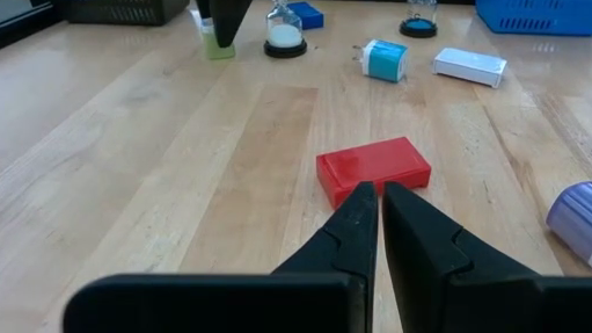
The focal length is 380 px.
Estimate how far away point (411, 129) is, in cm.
28.3
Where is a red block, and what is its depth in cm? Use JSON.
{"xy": [386, 160], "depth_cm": 22.7}
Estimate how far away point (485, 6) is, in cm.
47.5
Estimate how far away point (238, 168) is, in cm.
24.2
